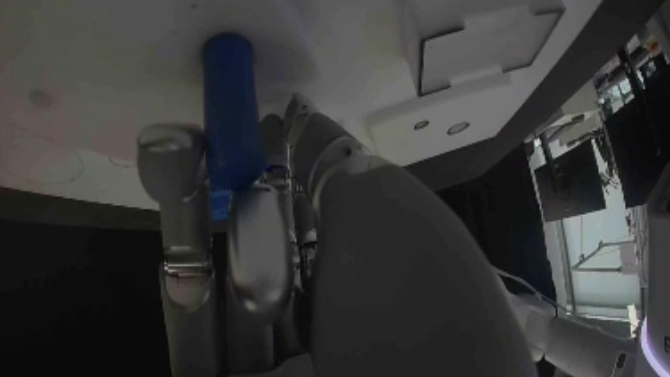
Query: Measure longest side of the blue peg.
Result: 4.0cm
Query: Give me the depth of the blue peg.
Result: 5.9cm
